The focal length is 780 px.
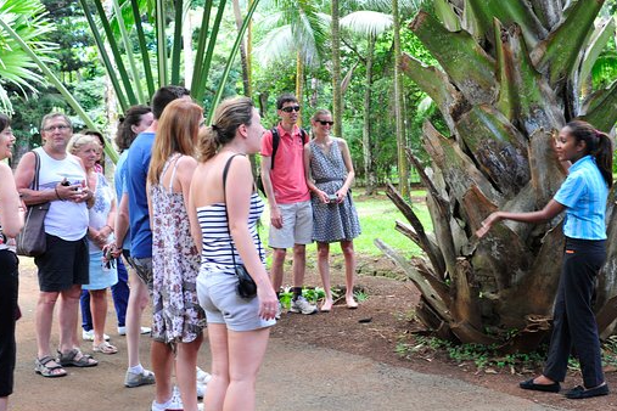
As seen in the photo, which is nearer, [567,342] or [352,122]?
[567,342]

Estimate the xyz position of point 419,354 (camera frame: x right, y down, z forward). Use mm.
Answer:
(793, 1067, 5530)

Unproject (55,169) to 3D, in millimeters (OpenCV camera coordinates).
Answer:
(-1763, -250, 5461)

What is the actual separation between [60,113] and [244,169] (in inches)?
107

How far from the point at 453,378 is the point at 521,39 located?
226cm

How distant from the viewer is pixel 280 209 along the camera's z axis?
23.6ft

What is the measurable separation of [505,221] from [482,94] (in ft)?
2.99

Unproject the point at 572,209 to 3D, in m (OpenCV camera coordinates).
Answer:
(1.57, 0.03, 4.58)

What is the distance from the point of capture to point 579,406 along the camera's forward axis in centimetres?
437

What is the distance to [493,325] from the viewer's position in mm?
5312

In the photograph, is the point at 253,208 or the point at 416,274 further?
the point at 416,274

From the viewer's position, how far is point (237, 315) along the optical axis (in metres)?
3.26

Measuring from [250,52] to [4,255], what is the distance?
22.1m

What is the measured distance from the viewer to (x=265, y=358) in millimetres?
5680

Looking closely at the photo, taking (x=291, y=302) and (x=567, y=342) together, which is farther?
(x=291, y=302)

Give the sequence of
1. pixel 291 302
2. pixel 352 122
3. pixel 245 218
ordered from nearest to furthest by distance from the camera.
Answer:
pixel 245 218 < pixel 291 302 < pixel 352 122

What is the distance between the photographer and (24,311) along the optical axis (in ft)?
25.2

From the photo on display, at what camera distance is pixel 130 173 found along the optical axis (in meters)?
4.44

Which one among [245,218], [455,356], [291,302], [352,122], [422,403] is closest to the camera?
[245,218]

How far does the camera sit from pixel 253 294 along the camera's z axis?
10.6 ft

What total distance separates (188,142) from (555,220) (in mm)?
2548

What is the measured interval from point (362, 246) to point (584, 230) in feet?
24.7

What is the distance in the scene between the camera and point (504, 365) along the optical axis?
16.9ft
